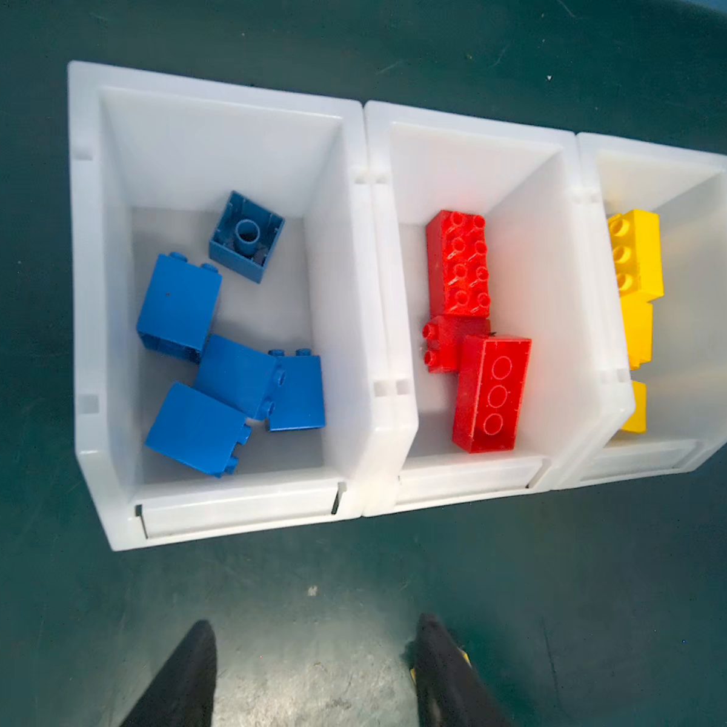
the blue brick near 242,243 width across (mm) ... 33
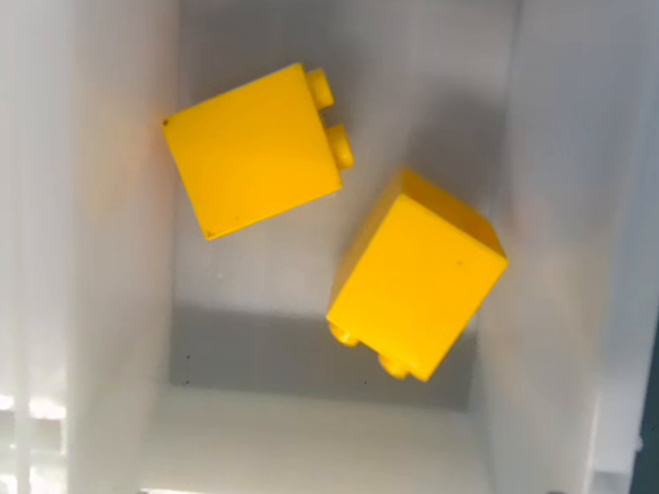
the yellow lego near 258,158 width across (mm) ... 39
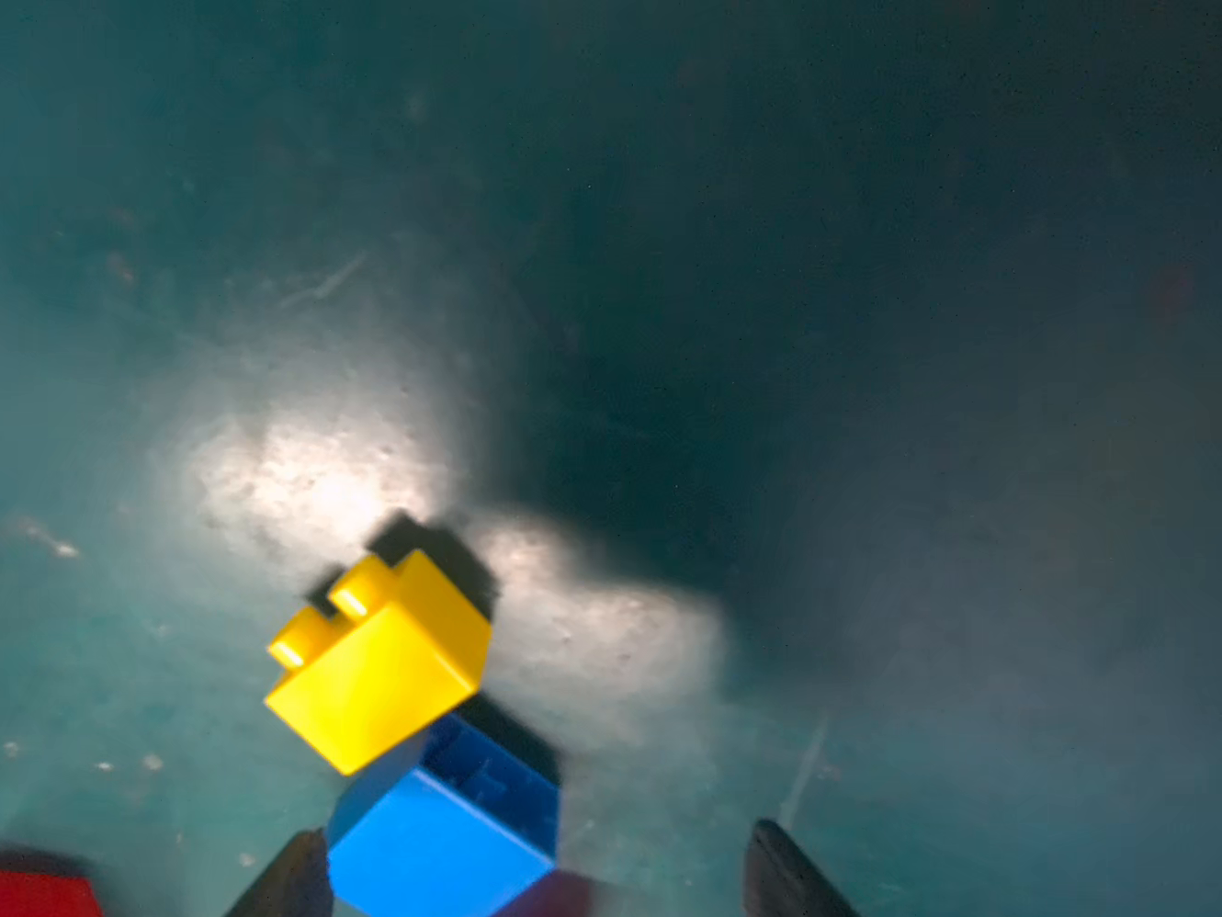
the yellow brick near 380,663 width across (mm) ... 23
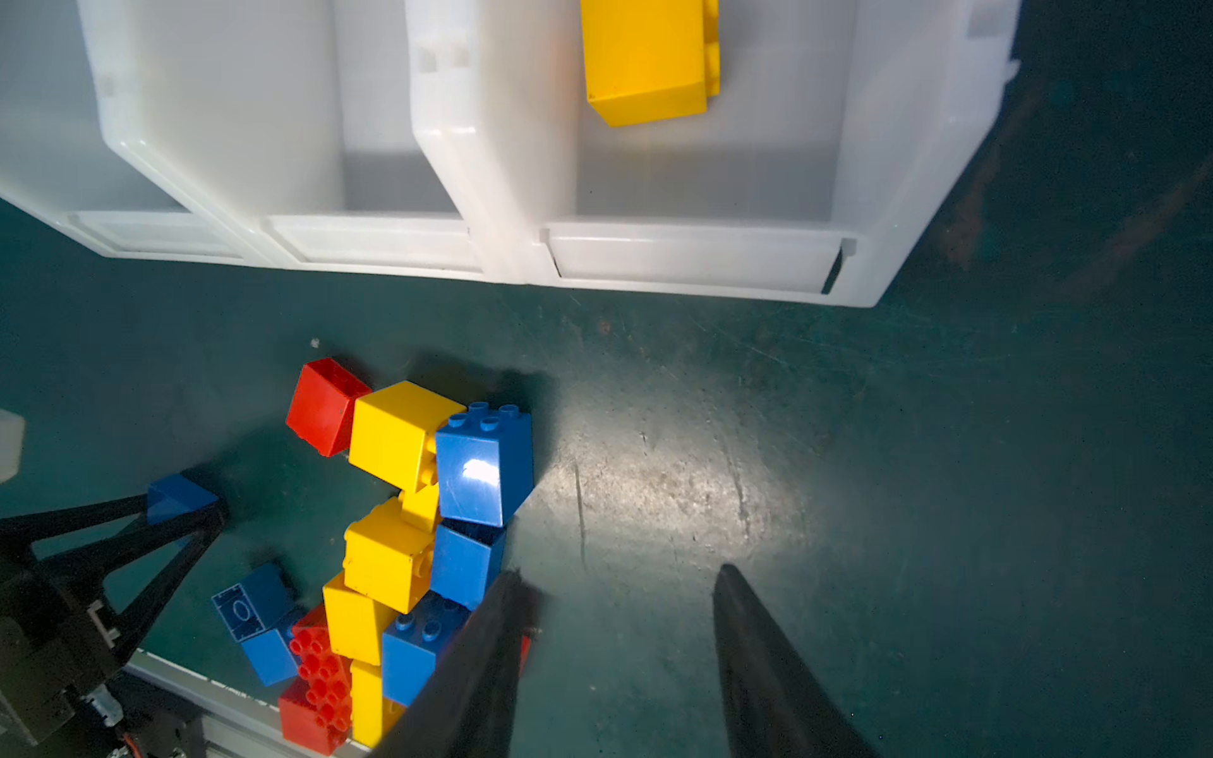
the blue lego near 486,456 width across (mm) ... 42
